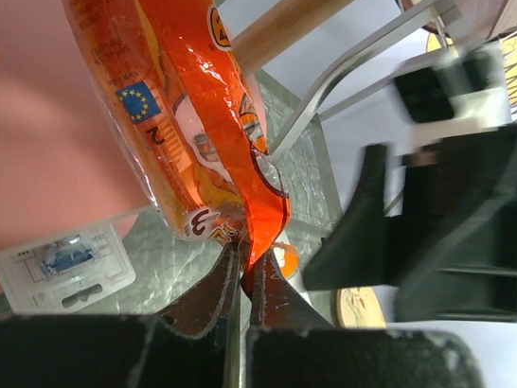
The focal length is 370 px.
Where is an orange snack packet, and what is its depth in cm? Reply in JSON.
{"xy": [151, 39], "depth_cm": 11.1}
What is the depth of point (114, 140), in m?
0.165
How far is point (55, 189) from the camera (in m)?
0.135
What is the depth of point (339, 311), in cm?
67.7
